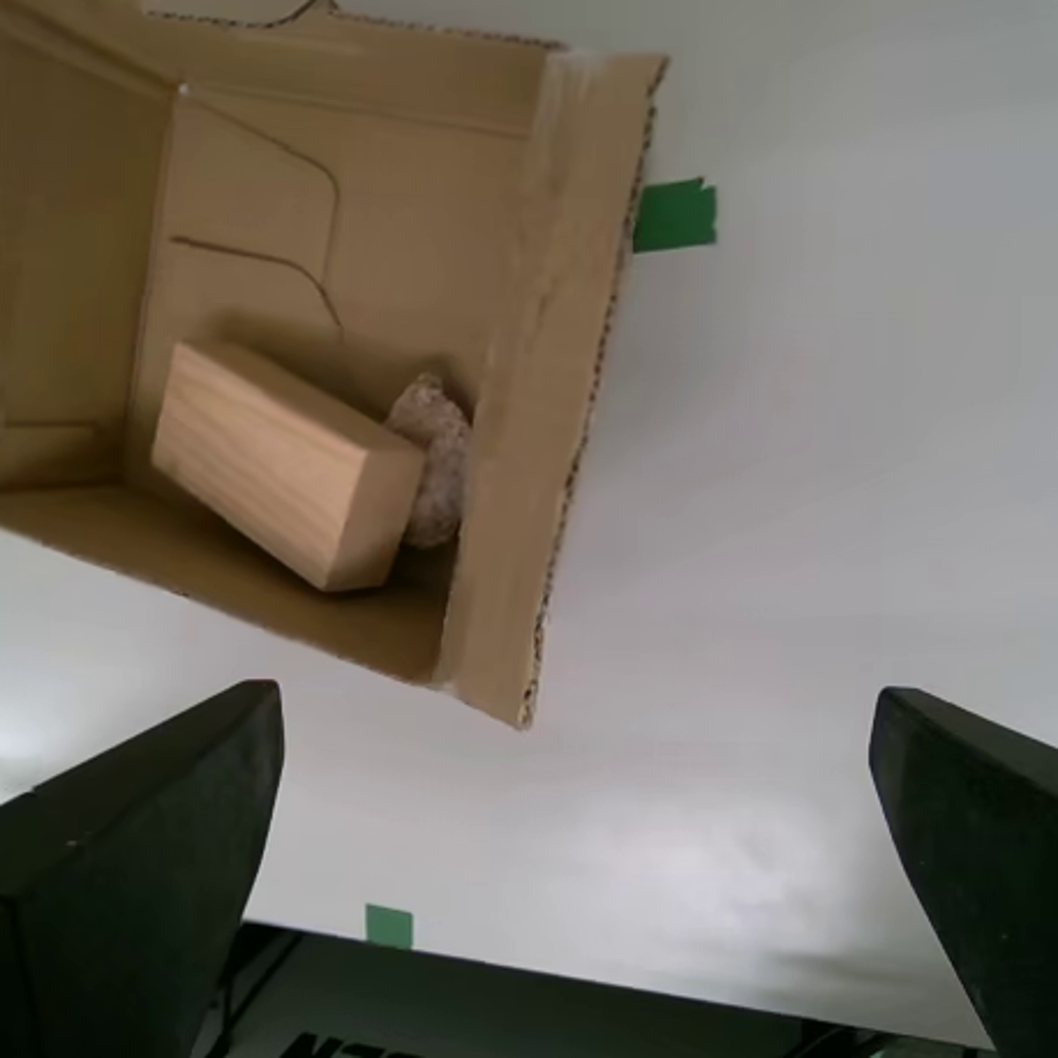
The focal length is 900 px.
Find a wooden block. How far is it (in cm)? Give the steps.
Location: (282, 463)
Endpoints: (240, 531), (321, 391)
Size in pixels = sqrt((321 - 240)**2 + (531 - 391)**2) = 162 px
Actual size ~ 6.6 cm
Distance from the camera = focal length * actual size / size in pixels = 900 * 6.6 / 162 = 36.7 cm
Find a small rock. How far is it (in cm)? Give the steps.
Location: (433, 458)
Endpoints: (420, 375), (446, 542)
Size in pixels = sqrt((446 - 420)**2 + (542 - 375)**2) = 169 px
Actual size ~ 7.0 cm
Distance from the camera = focal length * actual size / size in pixels = 900 * 7.0 / 169 = 37.3 cm
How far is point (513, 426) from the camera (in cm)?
24.4
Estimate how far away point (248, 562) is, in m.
0.38
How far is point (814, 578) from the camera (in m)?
0.35
